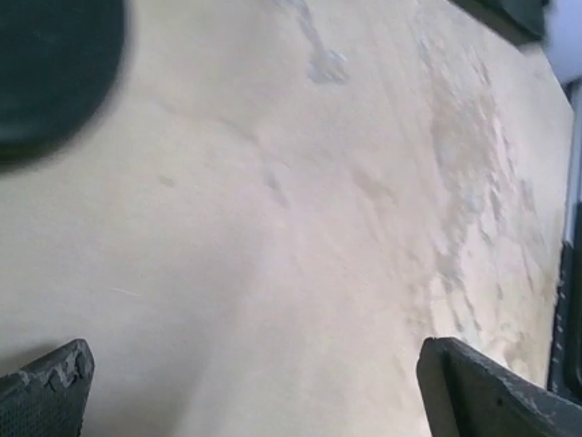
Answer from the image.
- shallower of the surface at 417,3 and the surface at 188,176: the surface at 188,176
- depth at the surface at 137,159: 18 cm
- the surface at 531,409 camera range: 10 cm
- camera-to-surface at 269,198 distance: 22 cm
- distance from camera to the surface at 561,358: 38 cm
